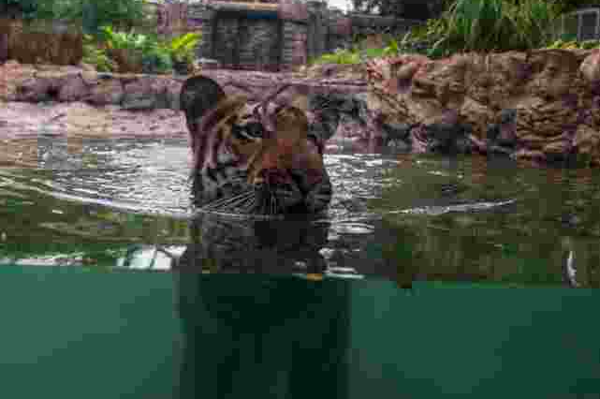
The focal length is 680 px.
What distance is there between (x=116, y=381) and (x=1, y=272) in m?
0.54

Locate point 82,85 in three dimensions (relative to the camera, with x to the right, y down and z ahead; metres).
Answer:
(-4.22, -2.21, 12.97)

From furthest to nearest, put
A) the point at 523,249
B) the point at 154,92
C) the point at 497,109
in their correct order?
the point at 154,92
the point at 497,109
the point at 523,249

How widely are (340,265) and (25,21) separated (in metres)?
18.1

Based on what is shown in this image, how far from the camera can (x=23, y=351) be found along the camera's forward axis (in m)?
2.23

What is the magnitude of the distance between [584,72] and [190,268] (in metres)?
7.41

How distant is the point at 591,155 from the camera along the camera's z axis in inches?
324

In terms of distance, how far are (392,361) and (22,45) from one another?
15.1m

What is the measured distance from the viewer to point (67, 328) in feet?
7.49

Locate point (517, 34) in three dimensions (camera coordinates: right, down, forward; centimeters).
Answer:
(350, -268, 1158)

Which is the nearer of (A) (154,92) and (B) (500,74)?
(B) (500,74)

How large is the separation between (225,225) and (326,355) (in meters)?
1.38

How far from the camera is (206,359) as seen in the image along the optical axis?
7.53 ft

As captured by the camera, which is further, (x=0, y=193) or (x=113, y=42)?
(x=113, y=42)

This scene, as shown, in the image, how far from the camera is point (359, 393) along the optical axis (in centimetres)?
237

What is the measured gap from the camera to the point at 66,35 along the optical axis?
53.0 ft

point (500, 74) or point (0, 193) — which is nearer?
point (0, 193)

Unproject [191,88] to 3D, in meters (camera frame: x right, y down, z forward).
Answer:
(-0.73, -0.75, 4.57)

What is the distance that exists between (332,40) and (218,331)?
29545mm

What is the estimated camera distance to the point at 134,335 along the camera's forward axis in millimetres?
2277

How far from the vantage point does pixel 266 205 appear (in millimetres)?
3846

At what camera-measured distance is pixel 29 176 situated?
5467mm

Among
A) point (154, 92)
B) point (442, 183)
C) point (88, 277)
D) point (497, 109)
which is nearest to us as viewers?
point (88, 277)
